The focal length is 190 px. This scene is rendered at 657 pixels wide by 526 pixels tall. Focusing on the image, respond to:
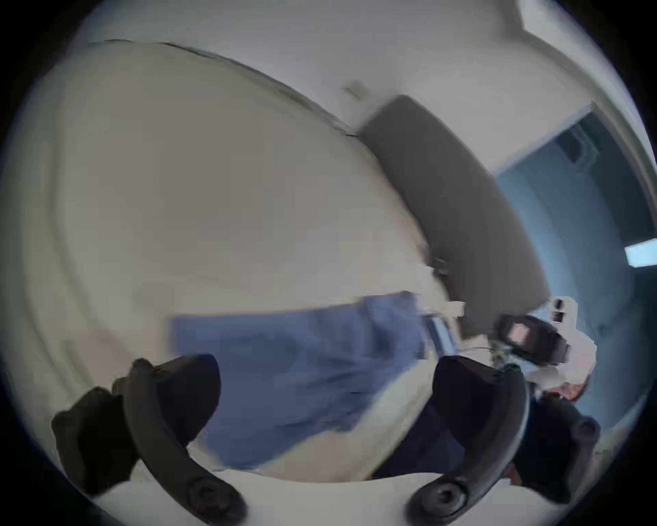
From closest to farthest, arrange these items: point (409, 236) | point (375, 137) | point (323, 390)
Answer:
point (323, 390) → point (409, 236) → point (375, 137)

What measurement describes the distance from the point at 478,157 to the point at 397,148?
50.5cm

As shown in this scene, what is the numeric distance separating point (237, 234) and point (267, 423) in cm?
21.9

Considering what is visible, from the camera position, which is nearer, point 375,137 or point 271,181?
point 271,181

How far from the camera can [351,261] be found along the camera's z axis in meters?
0.372

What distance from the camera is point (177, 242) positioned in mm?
168

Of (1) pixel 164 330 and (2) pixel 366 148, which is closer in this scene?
(1) pixel 164 330

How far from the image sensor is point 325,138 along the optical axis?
0.622m

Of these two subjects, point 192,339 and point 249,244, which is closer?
point 192,339

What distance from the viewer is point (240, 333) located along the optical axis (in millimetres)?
174

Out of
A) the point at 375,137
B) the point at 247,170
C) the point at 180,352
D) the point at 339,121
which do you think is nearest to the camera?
the point at 180,352

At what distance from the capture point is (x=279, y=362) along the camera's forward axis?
7.32 inches

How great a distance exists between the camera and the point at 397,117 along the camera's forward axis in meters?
1.019

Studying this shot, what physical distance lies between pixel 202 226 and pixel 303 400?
23.0cm

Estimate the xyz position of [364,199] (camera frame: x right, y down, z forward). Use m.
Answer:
(0.110, -0.196, 0.569)

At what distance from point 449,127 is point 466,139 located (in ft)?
0.400

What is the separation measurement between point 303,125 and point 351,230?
0.442 m

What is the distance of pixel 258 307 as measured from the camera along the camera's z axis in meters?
0.206

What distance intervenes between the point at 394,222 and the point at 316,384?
61.1 centimetres

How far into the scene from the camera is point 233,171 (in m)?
0.266

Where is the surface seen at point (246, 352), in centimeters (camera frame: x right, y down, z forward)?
(-8.1, 8.8, 16.9)

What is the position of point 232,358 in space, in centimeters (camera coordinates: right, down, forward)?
(-9.1, 8.9, 15.6)

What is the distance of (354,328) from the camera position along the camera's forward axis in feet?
0.924
